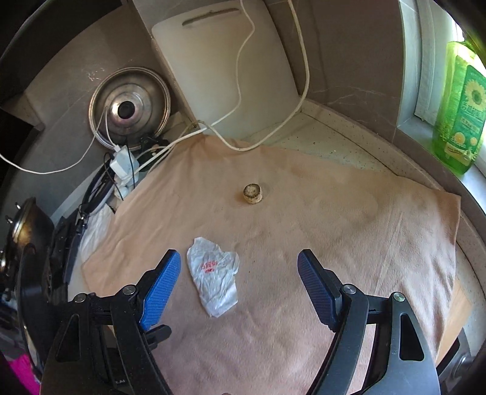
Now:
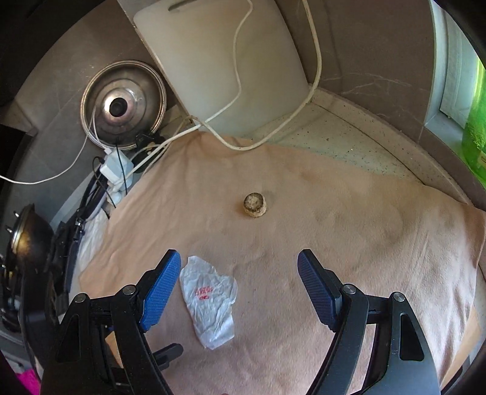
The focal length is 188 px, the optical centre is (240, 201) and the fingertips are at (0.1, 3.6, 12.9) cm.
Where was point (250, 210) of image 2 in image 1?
[249, 196]
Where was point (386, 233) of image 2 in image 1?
[364, 214]
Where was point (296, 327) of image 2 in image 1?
[292, 290]
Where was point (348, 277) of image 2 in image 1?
[333, 248]
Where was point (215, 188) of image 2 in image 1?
[218, 181]
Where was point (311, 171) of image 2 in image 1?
[299, 168]
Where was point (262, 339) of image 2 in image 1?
[262, 303]
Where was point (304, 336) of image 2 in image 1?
[299, 297]
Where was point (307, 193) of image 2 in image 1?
[296, 184]
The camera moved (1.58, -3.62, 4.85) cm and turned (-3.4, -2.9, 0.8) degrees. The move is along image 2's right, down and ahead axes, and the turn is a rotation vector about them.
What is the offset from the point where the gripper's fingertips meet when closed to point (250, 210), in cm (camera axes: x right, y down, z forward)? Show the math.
Match in image 1: (249, 196)
Lens distortion: small
With the camera's turn undone = (249, 196) rotated by (3.4, 2.9, -0.8) degrees = (258, 185)
Shift in y = 185 - 210 = -25 px
Pixels from centre = 185 - 201 = -16 px
Depth = (focal length × move down - pixels from centre × move ahead) / shift = (188 × (-3.62) - (-16) × 4.85) / (-25) = (-680.56 - (-77.6)) / (-25) = -602.96 / (-25) = 24.1 cm
Right of the camera = (x - centre x) × depth / focal length = (250 - 240) × 24.1 / 188 = 1.3 cm
Down from the camera = (y - centre y) × depth / focal length = (210 - 201) × 24.1 / 188 = 1.2 cm
From the fingertips = (right, down, depth) - fingertips = (1.3, 1.2, 24.1) - (0.1, 3.6, 12.9) = (1.2, -2.4, 11.2) cm
Between the fingers? no
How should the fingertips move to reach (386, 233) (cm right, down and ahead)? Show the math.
Match in image 1: (364, 214)
Lens distortion: too large to triangulate
Depth ≈ 17.2 cm
Right of the camera ≈ 17.6 cm
Down from the camera ≈ 3.8 cm
From the fingertips = (right, down, depth) - fingertips = (17.6, 3.8, 17.2) - (0.1, 3.6, 12.9) = (17.5, 0.2, 4.3) cm
Between the fingers? no
